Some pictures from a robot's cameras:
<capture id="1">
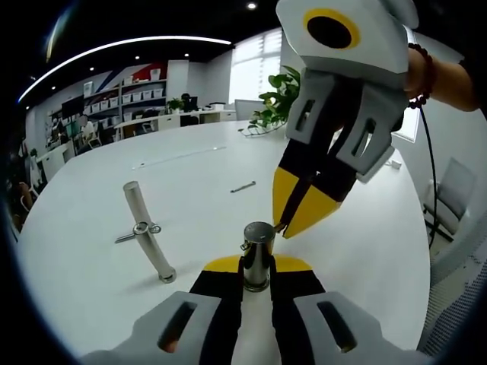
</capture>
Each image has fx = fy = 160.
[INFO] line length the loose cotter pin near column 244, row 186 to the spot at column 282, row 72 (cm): 322.0
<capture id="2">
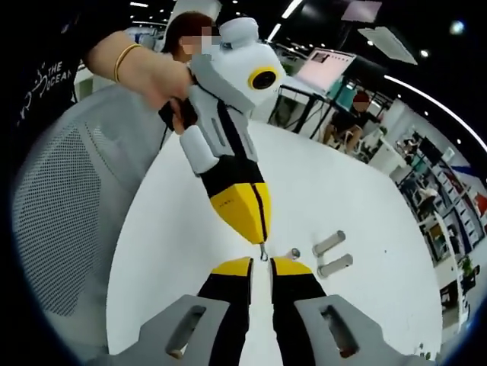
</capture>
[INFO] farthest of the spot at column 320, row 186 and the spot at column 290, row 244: spot at column 320, row 186
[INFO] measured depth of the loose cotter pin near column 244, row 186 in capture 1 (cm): 27.4
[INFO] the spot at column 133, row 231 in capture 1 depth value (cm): 8.5
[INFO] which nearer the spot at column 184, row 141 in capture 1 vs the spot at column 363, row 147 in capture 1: spot at column 363, row 147 in capture 1
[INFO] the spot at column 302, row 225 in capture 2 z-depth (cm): 28.4
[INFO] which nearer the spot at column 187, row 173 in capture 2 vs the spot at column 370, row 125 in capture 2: spot at column 187, row 173 in capture 2
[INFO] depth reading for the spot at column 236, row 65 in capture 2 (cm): 9.5
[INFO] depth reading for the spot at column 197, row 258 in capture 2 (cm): 18.8
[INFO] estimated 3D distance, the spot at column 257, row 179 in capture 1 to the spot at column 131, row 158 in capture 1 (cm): 41.2
